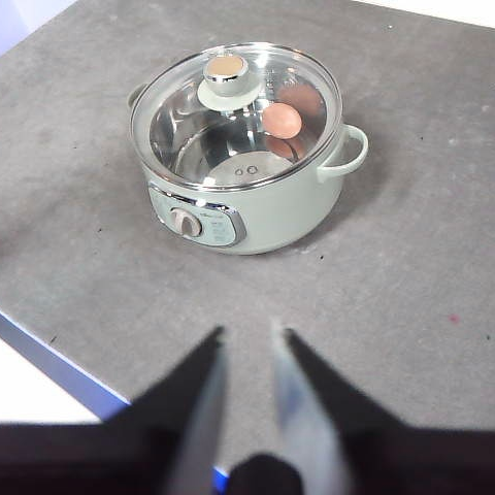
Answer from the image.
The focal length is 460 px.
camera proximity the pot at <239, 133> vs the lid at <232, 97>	The lid.
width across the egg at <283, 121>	5.2 cm.
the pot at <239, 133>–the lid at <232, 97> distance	13.7 cm.
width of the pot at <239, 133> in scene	24.5 cm.
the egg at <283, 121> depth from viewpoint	59.3 cm.
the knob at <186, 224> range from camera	50.8 cm.
